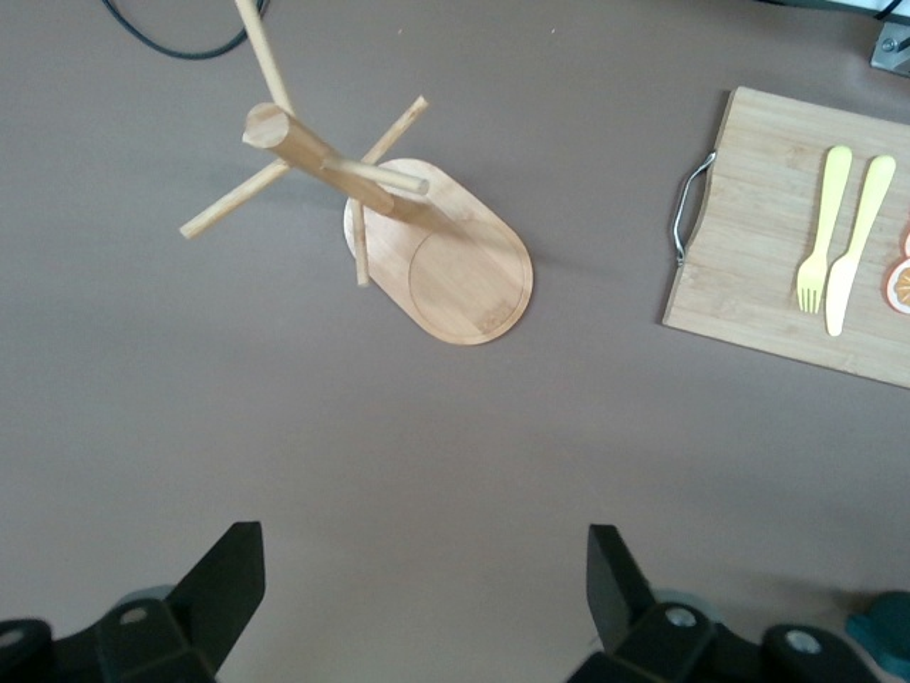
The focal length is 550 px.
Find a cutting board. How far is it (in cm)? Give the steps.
Location: (734, 288)
Endpoints: (785, 356), (845, 112)
Size in the image = sqrt((845 - 785)^2 + (356 - 112)^2) = 251 px
Real size: about 23.9 cm
Distance = focal length * real size / size in the image = 550 * 23.9 / 251 = 52.4 cm
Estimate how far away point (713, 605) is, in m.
0.60
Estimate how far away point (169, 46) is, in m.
0.59
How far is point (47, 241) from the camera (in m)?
0.62
